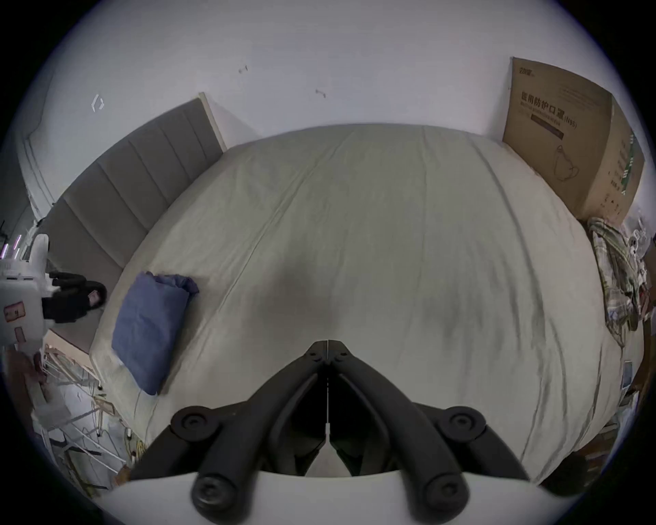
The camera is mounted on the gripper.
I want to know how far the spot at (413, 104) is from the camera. About 61.3 cm.
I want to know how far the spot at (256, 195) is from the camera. About 44.7 cm.
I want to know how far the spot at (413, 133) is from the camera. About 60.8 cm.
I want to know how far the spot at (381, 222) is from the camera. About 32.2 cm.
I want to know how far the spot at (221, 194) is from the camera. About 50.2 cm.
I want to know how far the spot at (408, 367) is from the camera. About 18.4 cm.
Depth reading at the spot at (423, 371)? Close to 17.8 cm.
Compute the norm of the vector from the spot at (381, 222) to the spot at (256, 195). About 31.6 cm.
